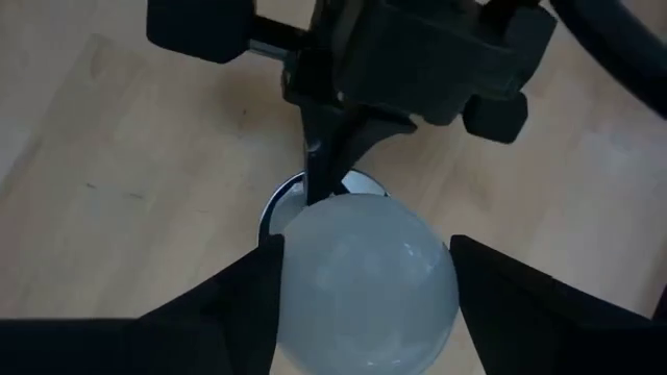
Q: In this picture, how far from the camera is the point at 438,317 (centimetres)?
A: About 9.4 cm
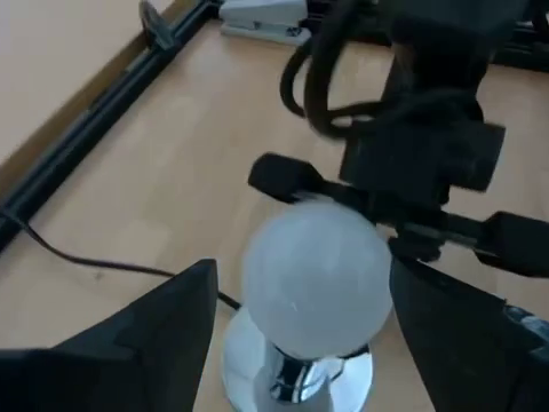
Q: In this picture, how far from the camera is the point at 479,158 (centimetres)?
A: About 15.7 cm
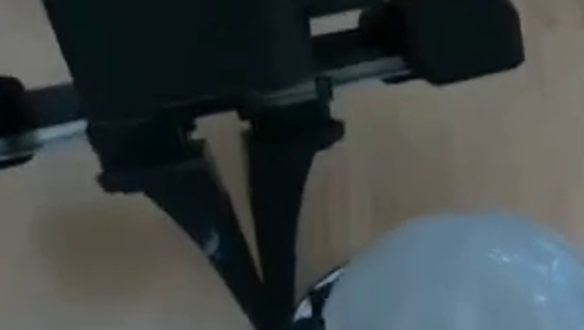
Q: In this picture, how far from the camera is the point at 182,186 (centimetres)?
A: About 20.2 cm
